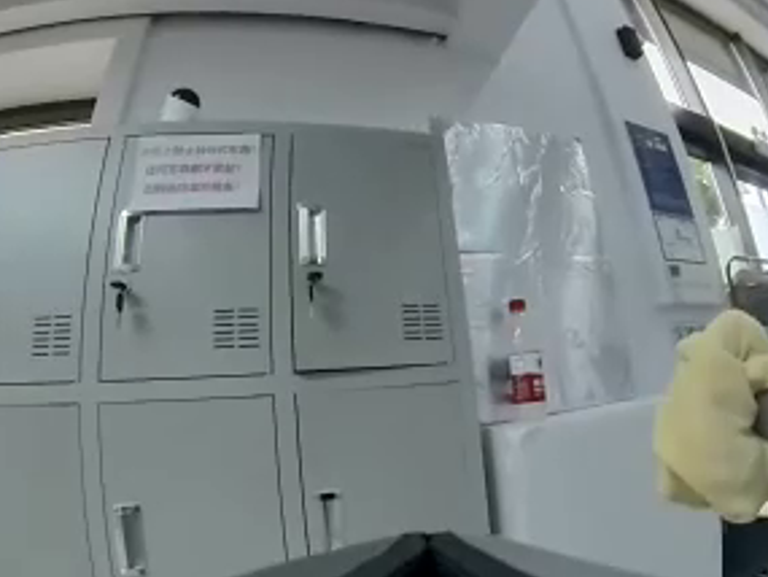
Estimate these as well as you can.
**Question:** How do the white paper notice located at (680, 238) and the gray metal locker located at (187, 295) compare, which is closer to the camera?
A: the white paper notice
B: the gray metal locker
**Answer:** B

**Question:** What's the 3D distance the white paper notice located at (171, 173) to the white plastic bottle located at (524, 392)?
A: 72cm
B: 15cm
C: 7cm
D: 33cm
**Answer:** A

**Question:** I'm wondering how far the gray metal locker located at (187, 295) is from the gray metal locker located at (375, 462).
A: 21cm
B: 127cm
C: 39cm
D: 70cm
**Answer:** C

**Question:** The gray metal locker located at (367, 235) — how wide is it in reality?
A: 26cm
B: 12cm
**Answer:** A

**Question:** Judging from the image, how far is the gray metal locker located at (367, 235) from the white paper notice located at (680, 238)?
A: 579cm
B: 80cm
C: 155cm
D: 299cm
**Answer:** C

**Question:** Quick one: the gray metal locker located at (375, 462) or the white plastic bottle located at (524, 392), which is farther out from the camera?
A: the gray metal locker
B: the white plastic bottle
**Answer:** B

